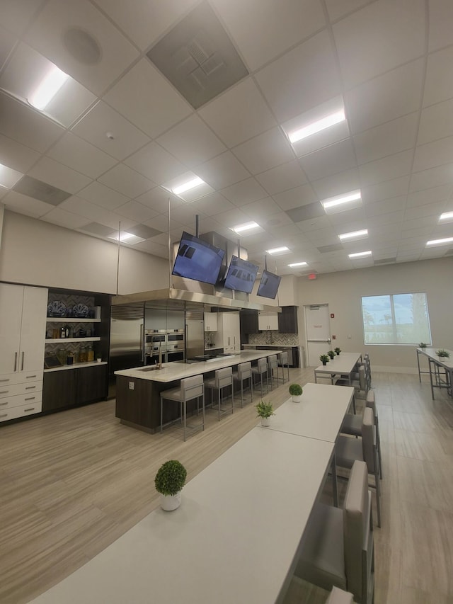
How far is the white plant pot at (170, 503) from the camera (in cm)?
114.1
